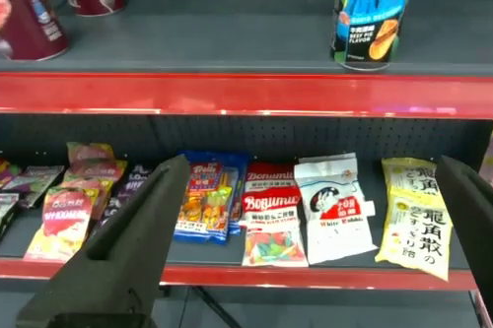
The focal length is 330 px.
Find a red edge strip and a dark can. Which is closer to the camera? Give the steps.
Red edge strip: at (338, 95), depth ~ 31.7 cm
Dark can: at (367, 25), depth ~ 28.2 cm
Compare the depths: 28.2 < 31.7
Closer: dark can
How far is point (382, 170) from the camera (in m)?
0.781
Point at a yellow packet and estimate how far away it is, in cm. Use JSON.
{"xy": [417, 230], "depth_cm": 64.5}
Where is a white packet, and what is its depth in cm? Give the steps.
Pixel: (336, 205)
Edges: (328, 161), (343, 256)
Size in pixels = sqrt((343 - 328)**2 + (256 - 161)**2) = 96 px
Physical size ~ 20.8 cm
Distance = focal length * physical size / size in pixels = 330 * 20.8 / 96 = 71.5 cm
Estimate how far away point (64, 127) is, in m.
0.776
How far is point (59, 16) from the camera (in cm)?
43.3
